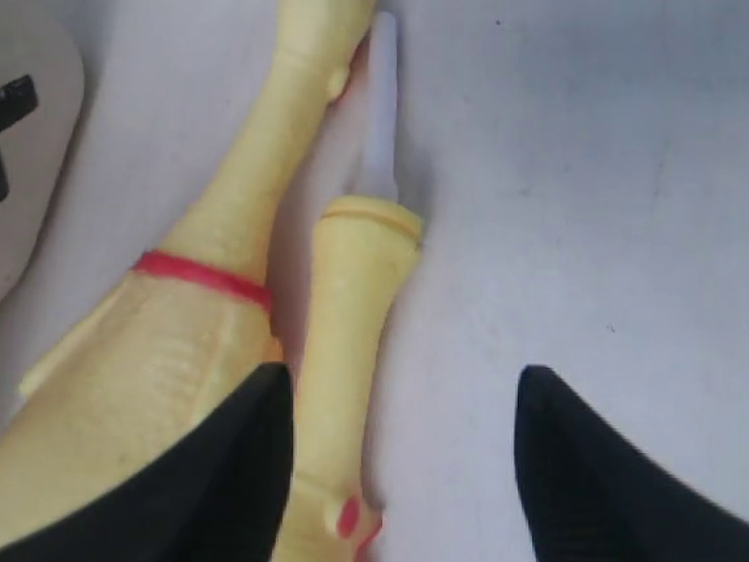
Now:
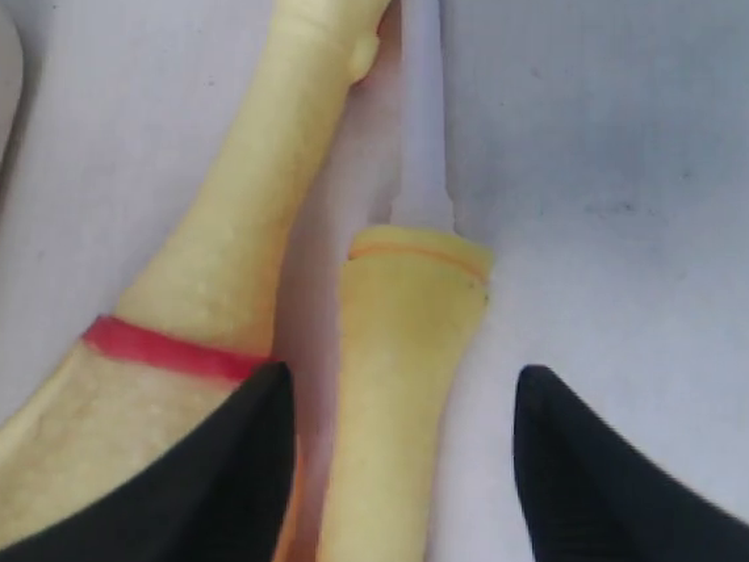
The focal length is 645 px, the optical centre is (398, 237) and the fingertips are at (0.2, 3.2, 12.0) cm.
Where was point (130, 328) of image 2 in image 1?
[168, 258]
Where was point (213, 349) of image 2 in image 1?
[225, 273]
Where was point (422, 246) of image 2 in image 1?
[375, 212]
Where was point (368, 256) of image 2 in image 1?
[336, 217]
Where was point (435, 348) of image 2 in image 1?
[380, 285]
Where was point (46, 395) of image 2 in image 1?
[108, 304]
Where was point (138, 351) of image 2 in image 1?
[174, 272]
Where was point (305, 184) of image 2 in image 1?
[293, 168]
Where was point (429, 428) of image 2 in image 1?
[373, 338]
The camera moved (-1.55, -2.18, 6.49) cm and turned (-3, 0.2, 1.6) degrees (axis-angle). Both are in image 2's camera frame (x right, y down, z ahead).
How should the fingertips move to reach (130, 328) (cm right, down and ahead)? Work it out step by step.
Match in image 1: (168, 258)
Lens distortion: small
Corrected for the turn = (168, 258) rotated by (3, -0.2, -1.6) degrees = (166, 231)
Disparity in y = 231 - 328 = -97 px
Pixels from centre = 231 - 237 = -6 px
Depth = (focal length × move down - pixels from centre × move ahead) / disparity = (645 × (-2.18) - (-6) × 6.49) / (-97) = (-1406.1 - (-38.94)) / (-97) = -1367.16 / (-97) = 14.1 cm
Right of the camera = (x - centre x) × depth / focal length = (130 - 398) × 14.1 / 645 = -5.9 cm
Down from the camera = (y - centre y) × depth / focal length = (328 - 237) × 14.1 / 645 = 2.0 cm
Offset = (right, down, depth) - fingertips = (-5.9, 2.0, 14.1) - (0.2, 3.2, 12.0) = (-6.1, -1.2, 2.1) cm
Between the fingers? no
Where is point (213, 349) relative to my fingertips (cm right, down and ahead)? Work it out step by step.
Match in image 1: (225, 273)
Lens distortion: small
Corrected for the turn = (225, 273) rotated by (3, -0.2, -1.6) degrees = (223, 244)
Disparity in y = 244 - 349 = -105 px
Pixels from centre = 244 - 237 = 7 px
Depth = (focal length × move down - pixels from centre × move ahead) / disparity = (645 × (-2.18) - 7 × 6.49) / (-105) = (-1406.1 - 45.43) / (-105) = -1451.53 / (-105) = 13.8 cm
Right of the camera = (x - centre x) × depth / focal length = (213 - 398) × 13.8 / 645 = -4.0 cm
Down from the camera = (y - centre y) × depth / focal length = (349 - 237) × 13.8 / 645 = 2.4 cm
Offset = (right, down, depth) - fingertips = (-4.0, 2.4, 13.8) - (0.2, 3.2, 12.0) = (-4.2, -0.8, 1.8) cm
Between the fingers? no
